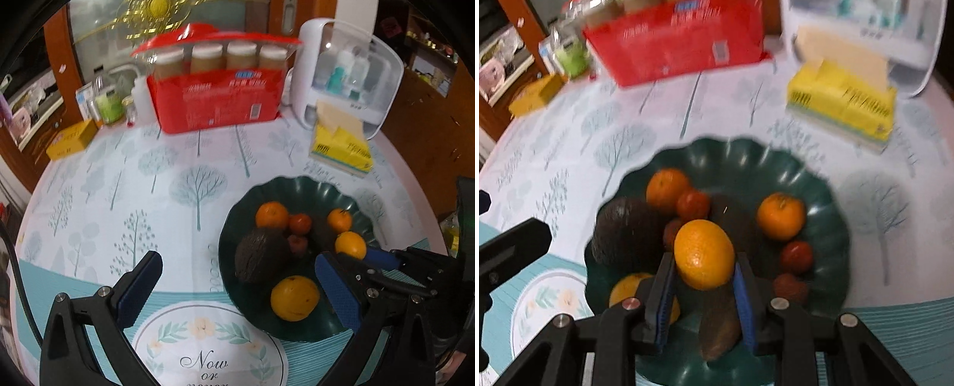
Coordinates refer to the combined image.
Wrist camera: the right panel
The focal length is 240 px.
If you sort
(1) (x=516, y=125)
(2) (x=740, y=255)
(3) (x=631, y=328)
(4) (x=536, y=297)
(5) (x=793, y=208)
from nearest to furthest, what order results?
1. (3) (x=631, y=328)
2. (2) (x=740, y=255)
3. (5) (x=793, y=208)
4. (4) (x=536, y=297)
5. (1) (x=516, y=125)

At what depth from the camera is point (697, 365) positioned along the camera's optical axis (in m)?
0.148

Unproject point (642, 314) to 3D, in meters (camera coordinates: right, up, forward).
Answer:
(-0.025, -0.042, 0.071)

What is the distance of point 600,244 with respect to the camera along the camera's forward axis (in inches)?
6.89

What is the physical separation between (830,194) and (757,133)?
0.407 feet

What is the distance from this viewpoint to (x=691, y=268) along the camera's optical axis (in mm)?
101

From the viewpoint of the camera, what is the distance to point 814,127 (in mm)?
266

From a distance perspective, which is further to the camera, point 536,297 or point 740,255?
point 536,297

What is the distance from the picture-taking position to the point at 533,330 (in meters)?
0.183

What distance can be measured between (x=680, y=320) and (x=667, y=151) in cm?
17.0

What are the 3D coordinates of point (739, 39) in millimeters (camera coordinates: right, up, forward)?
(38, 241, 310)

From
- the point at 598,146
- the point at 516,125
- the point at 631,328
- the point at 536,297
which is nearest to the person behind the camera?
the point at 631,328

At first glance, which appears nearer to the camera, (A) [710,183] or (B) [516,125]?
(A) [710,183]

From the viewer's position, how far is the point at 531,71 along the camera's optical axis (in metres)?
1.051

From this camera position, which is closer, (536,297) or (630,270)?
(630,270)

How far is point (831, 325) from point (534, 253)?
12.3 cm

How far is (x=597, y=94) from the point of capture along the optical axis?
1.352 feet

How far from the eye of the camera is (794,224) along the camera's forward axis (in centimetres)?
17.8

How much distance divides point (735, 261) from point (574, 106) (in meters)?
0.487

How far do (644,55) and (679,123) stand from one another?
0.148m

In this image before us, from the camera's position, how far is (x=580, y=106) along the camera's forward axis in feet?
1.328

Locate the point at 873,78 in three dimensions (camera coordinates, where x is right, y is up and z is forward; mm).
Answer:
(193, 139, 213)

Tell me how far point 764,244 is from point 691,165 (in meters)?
0.112
